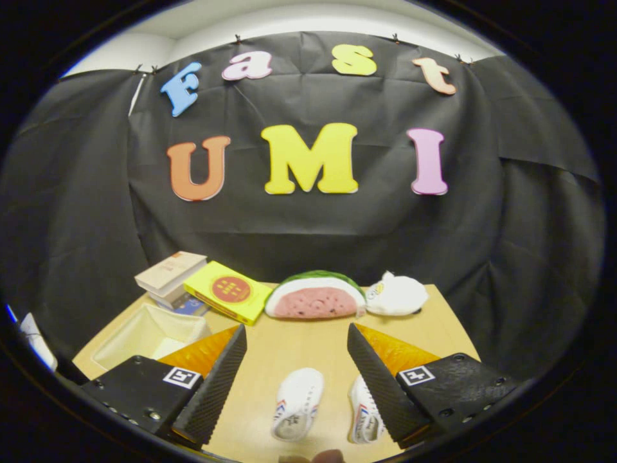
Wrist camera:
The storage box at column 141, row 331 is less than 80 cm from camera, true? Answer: yes
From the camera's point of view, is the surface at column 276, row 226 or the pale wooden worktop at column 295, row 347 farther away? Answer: the surface at column 276, row 226
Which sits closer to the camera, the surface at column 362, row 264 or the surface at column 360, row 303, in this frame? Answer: the surface at column 360, row 303
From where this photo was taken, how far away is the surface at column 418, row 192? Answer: approx. 71.9 cm
